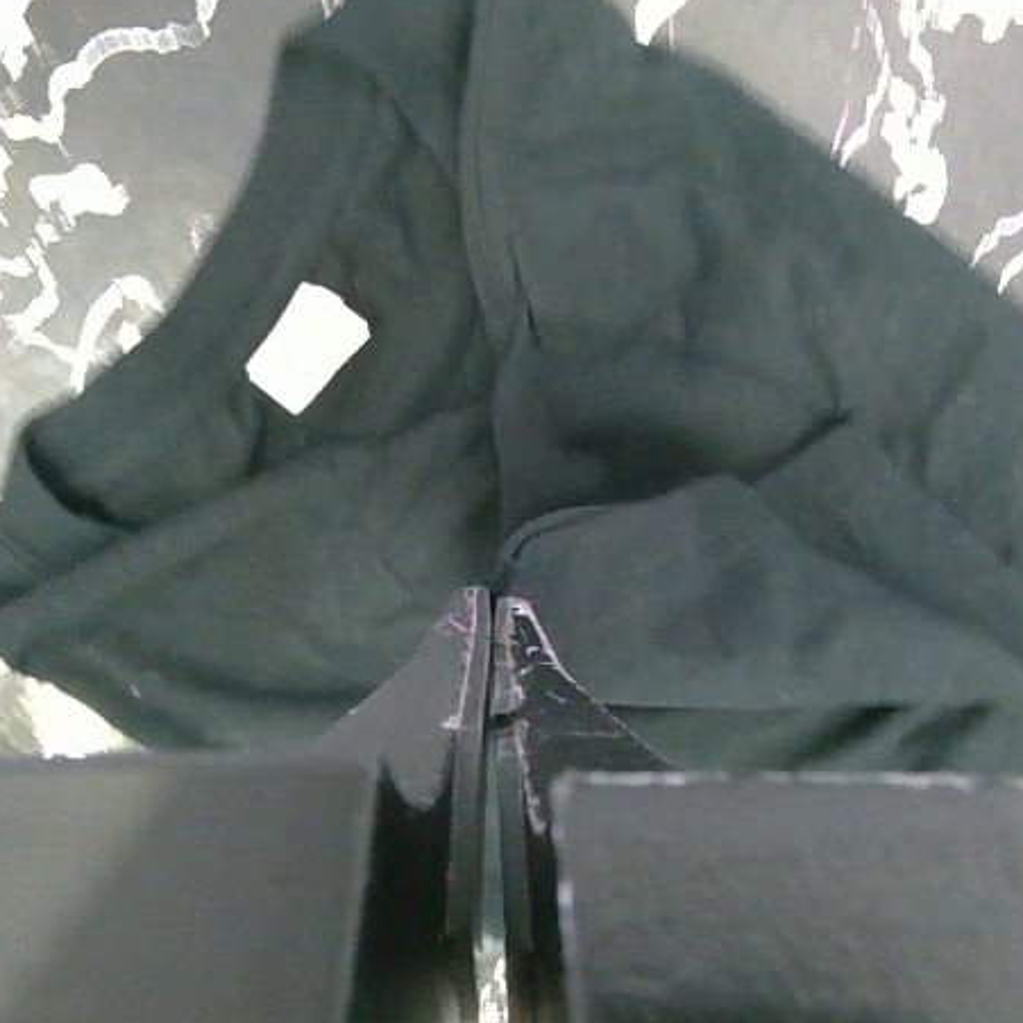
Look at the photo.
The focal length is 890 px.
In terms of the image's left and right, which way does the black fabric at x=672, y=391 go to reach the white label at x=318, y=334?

Left

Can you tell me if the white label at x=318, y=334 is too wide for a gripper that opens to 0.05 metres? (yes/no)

No

